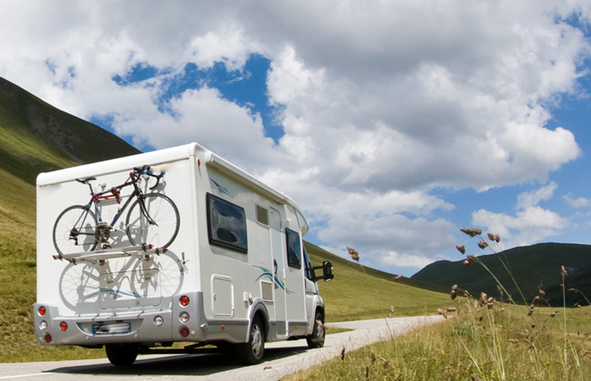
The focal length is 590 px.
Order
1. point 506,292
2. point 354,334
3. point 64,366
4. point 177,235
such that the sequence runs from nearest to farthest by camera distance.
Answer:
point 506,292 → point 177,235 → point 64,366 → point 354,334

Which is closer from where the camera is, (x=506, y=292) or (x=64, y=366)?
(x=506, y=292)

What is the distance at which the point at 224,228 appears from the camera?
9.18 m

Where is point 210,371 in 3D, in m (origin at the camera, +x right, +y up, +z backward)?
(-1.28, -2.73, -8.93)

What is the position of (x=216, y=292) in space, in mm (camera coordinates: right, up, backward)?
(-1149, -1491, -8675)

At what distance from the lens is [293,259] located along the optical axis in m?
12.1

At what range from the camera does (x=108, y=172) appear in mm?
9309

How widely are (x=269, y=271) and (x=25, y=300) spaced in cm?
1303

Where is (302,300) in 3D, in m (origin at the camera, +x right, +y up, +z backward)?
(0.14, -2.27, -12.21)

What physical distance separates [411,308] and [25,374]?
50034 millimetres

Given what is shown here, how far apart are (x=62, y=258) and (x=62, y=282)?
16.5 inches

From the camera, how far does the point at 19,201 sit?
55.7m

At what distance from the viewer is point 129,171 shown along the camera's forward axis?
9.20m

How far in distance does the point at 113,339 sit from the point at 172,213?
1.99 meters

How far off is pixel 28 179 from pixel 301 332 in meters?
76.5

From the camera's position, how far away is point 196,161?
344 inches

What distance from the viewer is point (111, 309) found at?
342 inches

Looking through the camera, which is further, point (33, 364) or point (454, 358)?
point (33, 364)

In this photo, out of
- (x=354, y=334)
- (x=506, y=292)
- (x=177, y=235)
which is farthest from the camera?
(x=354, y=334)

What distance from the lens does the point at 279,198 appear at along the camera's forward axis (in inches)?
457

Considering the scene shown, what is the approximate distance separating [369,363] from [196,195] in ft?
11.8

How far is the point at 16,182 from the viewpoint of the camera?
67.6 meters

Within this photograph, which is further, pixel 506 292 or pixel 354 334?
pixel 354 334
